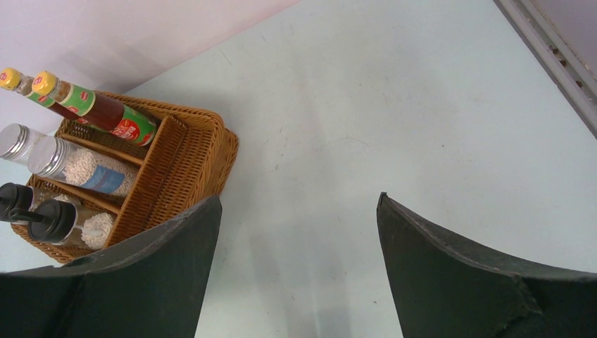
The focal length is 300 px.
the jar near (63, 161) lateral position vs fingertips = 0.33 metres left
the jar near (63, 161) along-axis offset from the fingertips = 0.19 metres
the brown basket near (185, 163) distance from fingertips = 0.42 metres
